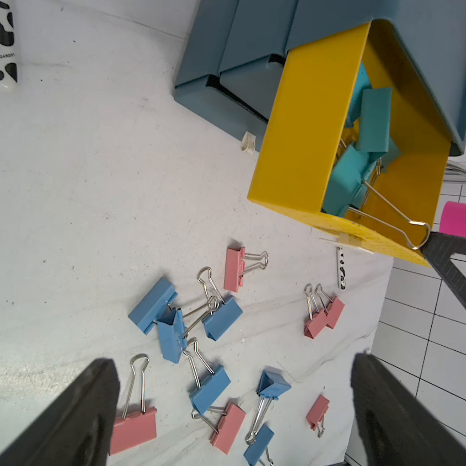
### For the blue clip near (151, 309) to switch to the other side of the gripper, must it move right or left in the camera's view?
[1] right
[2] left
1

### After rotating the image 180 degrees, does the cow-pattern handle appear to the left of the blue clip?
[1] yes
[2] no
2

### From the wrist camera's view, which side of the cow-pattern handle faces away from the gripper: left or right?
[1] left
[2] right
1

